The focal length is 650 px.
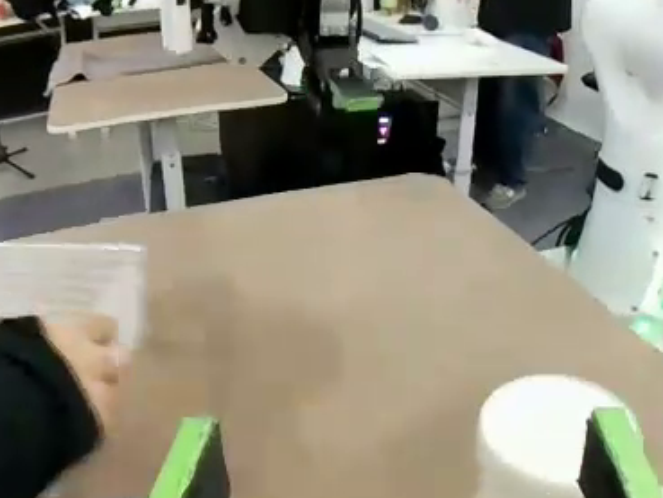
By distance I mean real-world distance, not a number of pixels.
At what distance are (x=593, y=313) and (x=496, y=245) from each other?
0.477 ft

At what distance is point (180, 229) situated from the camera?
699 millimetres

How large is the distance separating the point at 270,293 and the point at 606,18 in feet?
1.58

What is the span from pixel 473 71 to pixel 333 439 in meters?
1.51

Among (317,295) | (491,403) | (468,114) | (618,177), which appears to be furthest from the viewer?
(468,114)

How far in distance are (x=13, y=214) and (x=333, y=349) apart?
2.79 m

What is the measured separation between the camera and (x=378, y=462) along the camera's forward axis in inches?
15.63

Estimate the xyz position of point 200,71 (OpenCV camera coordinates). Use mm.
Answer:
(-394, -522, 1852)

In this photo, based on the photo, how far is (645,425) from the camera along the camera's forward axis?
41.1 cm

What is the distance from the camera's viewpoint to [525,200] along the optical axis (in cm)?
289.2

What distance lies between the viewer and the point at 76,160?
3.40m

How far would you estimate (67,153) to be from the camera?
3.54 m

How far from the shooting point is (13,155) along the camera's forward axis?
11.536ft

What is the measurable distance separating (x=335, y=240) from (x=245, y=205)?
0.13 meters

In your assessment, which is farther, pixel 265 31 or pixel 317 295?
pixel 317 295

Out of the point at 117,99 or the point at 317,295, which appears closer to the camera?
the point at 317,295

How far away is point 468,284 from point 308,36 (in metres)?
0.27

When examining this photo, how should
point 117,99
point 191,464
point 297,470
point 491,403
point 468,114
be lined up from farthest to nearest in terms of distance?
point 468,114
point 117,99
point 297,470
point 491,403
point 191,464

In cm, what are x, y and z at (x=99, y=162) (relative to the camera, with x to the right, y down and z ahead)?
(-126.8, -46.3, 337.7)

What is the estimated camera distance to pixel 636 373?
0.46 m

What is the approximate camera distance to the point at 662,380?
45.3 cm

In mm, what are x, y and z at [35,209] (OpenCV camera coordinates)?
(-1421, -186, 2892)
